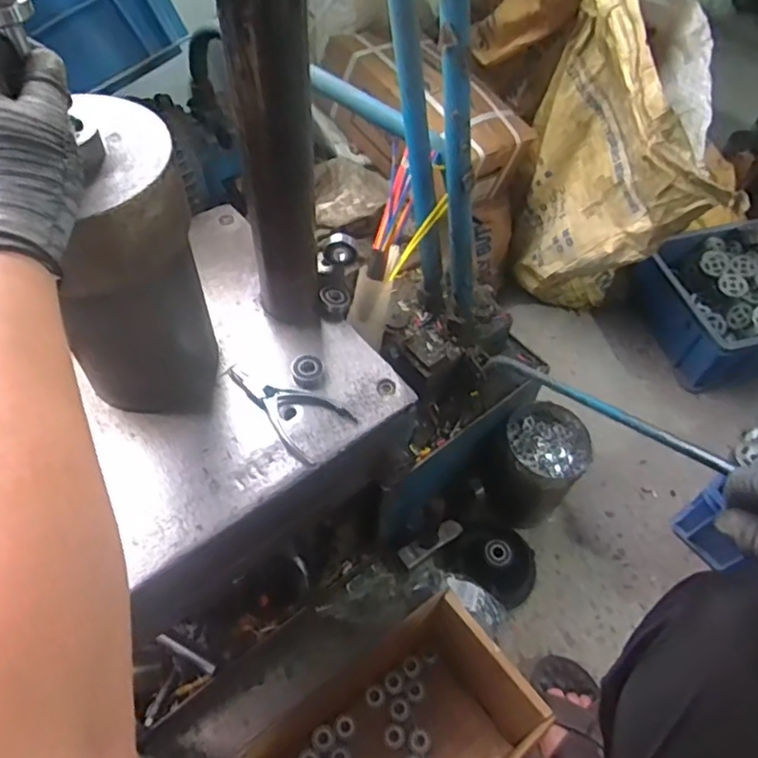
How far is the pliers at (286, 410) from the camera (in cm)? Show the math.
Edges: (227, 368), (316, 463)
Real size parallel to the image plane ≈ 13.2 cm
Size in pixels = √((316 − 227)² + (463 − 368)²) = 130 px
Focal length ≈ 600 px
Depth = focal length × real size ÷ size in pixels = 600 × 13.2 ÷ 130 = 60.9 cm
